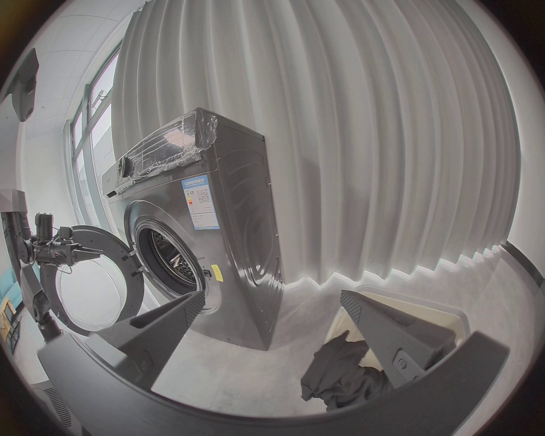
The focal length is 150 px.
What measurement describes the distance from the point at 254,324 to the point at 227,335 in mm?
219

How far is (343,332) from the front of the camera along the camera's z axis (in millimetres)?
276

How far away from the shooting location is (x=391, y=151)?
504 millimetres

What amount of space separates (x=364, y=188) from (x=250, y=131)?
51.7 cm

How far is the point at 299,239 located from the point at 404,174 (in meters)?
0.601

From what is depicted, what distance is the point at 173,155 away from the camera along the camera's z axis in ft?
0.779

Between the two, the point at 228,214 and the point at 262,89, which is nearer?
the point at 228,214

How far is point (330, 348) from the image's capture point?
221 mm

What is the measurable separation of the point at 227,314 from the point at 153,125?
107.1cm

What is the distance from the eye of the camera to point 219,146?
0.270 metres

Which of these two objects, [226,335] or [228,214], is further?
[226,335]

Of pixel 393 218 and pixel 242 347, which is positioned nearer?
pixel 242 347

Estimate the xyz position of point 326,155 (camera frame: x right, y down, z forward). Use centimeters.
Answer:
(22.1, -25.7, 56.5)

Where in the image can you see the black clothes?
[341,372]

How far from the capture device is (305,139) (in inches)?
22.66

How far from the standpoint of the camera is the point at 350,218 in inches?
26.73

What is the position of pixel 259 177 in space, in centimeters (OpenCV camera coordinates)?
(-4.9, -14.2, 50.2)

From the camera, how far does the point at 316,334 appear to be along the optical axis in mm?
538
